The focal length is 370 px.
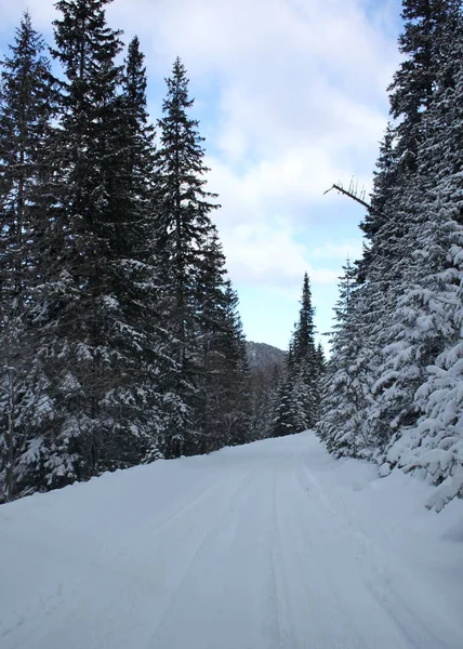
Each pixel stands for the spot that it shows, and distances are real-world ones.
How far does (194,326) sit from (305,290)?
140ft

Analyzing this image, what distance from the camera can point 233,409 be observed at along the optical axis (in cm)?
2680

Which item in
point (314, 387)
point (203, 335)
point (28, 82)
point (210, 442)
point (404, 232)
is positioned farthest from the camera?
point (314, 387)

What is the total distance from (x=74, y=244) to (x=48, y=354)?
3.50m

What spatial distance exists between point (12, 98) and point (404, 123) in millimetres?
15628

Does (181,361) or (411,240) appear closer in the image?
(411,240)

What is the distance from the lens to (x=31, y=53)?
40.7 feet

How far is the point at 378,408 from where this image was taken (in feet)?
36.8

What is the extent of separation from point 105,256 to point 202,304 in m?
8.53

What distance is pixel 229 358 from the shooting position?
27.1 meters

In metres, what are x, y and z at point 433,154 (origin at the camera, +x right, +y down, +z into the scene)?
(6.77, -5.71, 12.28)

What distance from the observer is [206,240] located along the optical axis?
1812 centimetres

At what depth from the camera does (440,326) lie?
8.23 meters

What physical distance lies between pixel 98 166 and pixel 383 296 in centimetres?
1169

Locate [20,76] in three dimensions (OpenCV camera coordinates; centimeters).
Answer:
(-696, -817, 1205)

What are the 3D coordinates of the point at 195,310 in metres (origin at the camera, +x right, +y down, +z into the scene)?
(-1.77, -0.66, 17.89)

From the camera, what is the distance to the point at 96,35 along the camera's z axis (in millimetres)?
12742

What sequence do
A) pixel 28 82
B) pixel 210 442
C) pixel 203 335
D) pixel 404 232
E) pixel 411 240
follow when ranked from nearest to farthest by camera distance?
1. pixel 28 82
2. pixel 411 240
3. pixel 404 232
4. pixel 203 335
5. pixel 210 442

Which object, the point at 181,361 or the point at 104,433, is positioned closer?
the point at 104,433

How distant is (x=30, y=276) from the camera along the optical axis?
28.6 feet

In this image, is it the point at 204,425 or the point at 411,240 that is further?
the point at 204,425

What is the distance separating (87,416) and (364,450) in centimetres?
913

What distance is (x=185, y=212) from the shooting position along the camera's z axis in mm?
17266
